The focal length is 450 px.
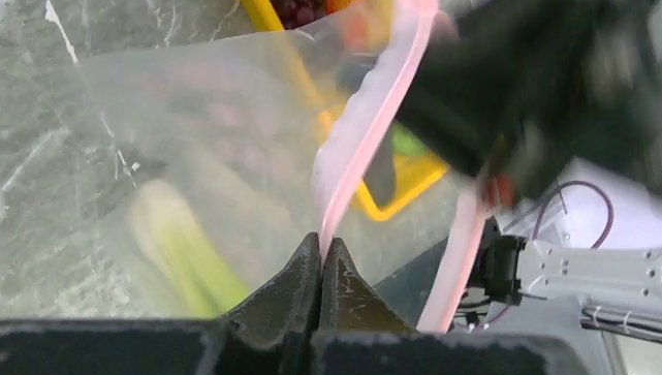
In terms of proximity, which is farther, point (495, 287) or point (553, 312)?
point (553, 312)

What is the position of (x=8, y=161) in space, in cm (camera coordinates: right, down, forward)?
(-29.3, -2.3, 41.1)

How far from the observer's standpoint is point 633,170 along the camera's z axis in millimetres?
135

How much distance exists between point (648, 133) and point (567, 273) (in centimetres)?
41.5

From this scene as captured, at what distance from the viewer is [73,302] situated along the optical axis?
0.428 meters

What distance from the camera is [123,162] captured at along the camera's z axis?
0.459 m

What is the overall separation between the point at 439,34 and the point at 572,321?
0.837 meters

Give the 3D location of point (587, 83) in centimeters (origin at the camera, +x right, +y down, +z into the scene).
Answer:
(7.2, -2.9, 12.3)

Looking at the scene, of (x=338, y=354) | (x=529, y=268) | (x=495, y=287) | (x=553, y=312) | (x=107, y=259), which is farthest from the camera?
(x=553, y=312)

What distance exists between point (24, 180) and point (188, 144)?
0.154 metres

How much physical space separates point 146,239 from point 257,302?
0.414 metres

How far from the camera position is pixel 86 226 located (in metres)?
0.438

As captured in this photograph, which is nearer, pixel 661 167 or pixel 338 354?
pixel 338 354

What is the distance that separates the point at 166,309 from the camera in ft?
1.539

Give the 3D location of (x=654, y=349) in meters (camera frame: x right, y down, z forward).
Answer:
(0.708, 0.355, 0.939)

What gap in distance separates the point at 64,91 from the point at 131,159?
0.087m

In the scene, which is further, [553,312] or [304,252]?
[553,312]

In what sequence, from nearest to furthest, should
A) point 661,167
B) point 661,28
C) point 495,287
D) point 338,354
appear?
point 338,354 < point 661,28 < point 661,167 < point 495,287

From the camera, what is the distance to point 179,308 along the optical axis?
47.5cm

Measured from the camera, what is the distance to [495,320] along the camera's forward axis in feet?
2.326

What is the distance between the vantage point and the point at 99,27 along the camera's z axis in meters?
0.457

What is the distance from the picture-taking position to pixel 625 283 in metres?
0.425

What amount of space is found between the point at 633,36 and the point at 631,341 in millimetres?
1051
